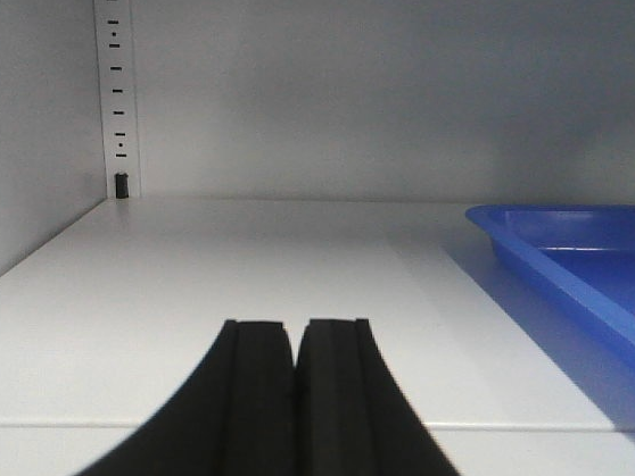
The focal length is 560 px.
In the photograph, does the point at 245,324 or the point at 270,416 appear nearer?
the point at 270,416

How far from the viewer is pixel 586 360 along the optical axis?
0.26 metres

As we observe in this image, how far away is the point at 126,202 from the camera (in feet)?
1.65

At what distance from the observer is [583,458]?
0.638 feet

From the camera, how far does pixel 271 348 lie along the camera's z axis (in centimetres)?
10.2

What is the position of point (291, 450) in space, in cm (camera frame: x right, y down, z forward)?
(-0.3, 2.8, 7.6)

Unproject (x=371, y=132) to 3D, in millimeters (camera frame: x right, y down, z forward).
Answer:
(51, -101, 532)

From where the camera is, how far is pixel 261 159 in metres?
0.53

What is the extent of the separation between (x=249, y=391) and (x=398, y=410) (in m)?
0.02

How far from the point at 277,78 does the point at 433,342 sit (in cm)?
32.3

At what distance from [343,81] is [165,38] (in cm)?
16.4

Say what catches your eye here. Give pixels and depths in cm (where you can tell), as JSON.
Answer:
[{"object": "tray", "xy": [561, 253]}, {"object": "shelf clip", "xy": [122, 183], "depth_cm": 51.7}]

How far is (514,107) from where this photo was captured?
1.752ft

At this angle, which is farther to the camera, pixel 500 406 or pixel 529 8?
pixel 529 8

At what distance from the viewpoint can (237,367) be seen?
9.5 centimetres

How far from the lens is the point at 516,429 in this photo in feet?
0.69

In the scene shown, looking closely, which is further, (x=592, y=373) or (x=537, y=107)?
(x=537, y=107)

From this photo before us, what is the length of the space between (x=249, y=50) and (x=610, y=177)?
1.216ft
